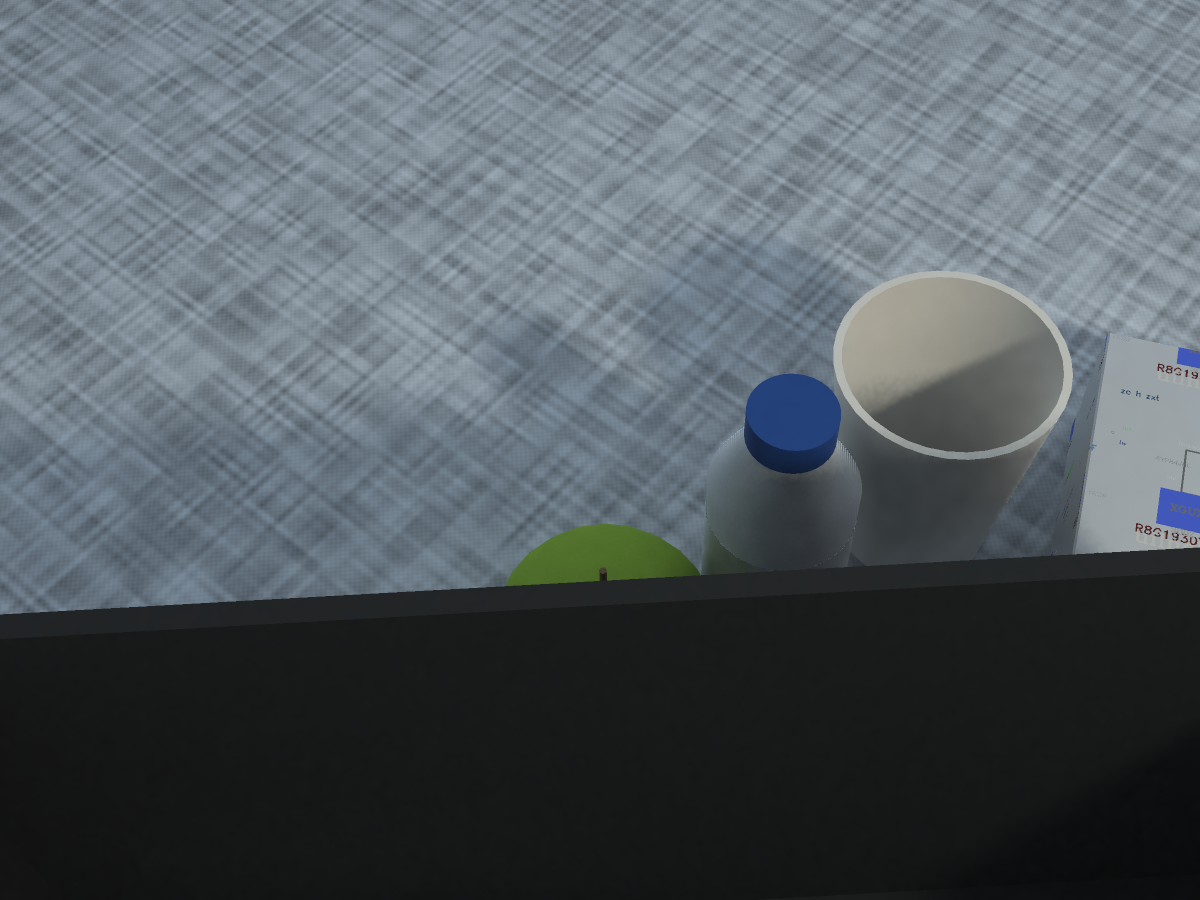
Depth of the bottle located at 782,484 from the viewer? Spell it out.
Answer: twenty inches
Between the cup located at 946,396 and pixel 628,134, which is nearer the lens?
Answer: the cup located at 946,396
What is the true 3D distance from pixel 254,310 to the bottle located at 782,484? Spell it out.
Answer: twelve inches
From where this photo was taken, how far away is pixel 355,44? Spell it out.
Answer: thirty-two inches
